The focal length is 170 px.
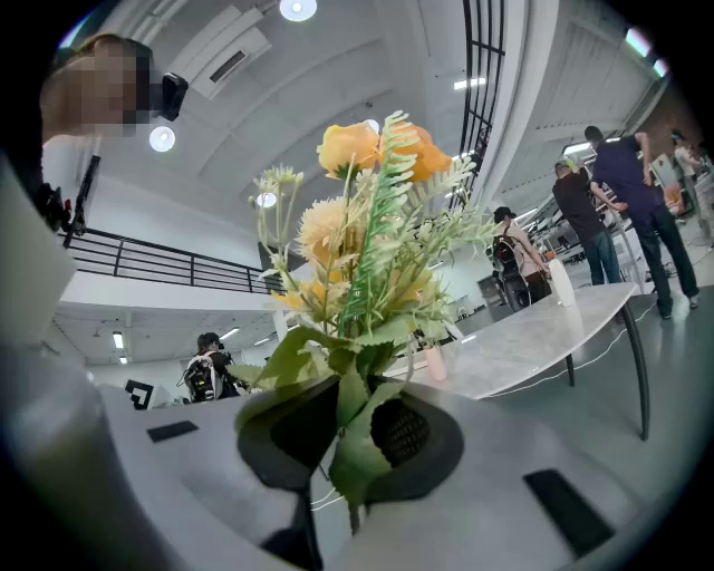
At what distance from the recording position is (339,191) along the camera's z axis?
18.531 feet

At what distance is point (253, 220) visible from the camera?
4904 millimetres
